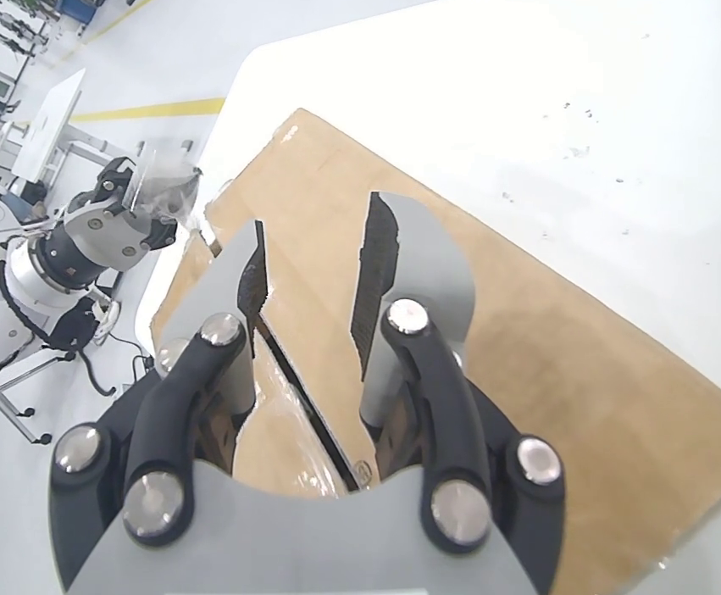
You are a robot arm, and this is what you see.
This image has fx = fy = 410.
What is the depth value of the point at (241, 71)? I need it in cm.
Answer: 71.2
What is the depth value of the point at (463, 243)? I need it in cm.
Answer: 19.2
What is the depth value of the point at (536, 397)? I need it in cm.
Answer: 16.3
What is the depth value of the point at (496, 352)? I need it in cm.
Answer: 17.5
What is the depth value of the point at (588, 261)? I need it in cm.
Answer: 31.0
